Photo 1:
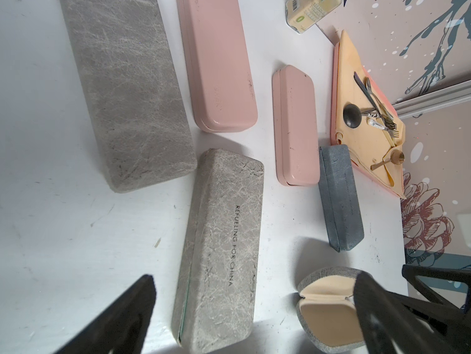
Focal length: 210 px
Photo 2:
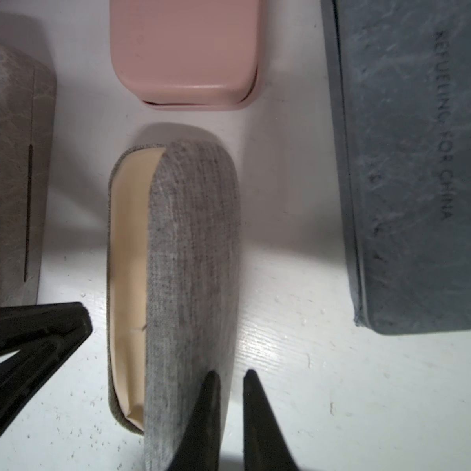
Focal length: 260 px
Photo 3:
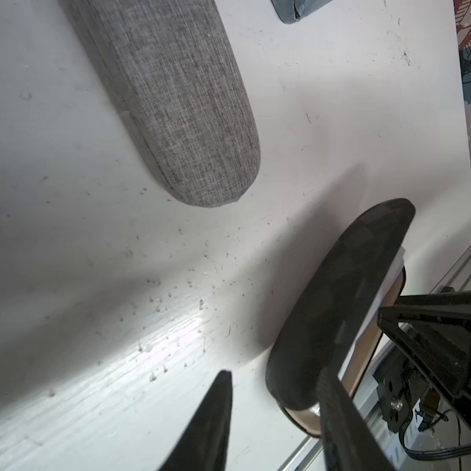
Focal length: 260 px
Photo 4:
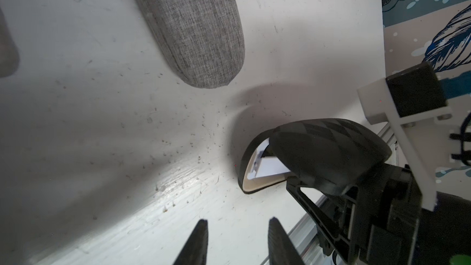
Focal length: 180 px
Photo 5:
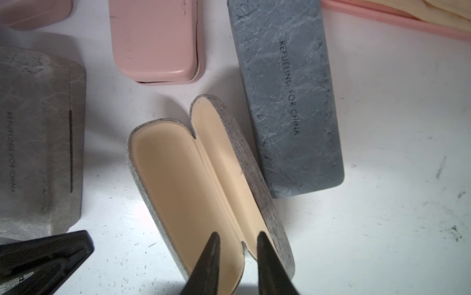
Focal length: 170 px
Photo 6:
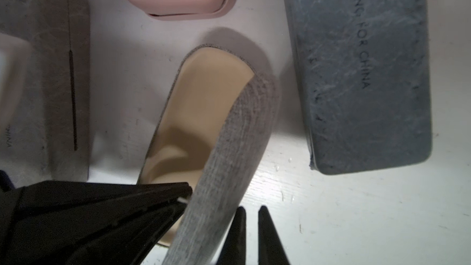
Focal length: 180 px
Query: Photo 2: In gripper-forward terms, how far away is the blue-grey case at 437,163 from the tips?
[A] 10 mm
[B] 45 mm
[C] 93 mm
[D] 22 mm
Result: B
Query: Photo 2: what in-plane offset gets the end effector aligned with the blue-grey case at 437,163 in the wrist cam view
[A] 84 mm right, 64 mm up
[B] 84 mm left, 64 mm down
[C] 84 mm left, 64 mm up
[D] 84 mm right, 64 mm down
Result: A
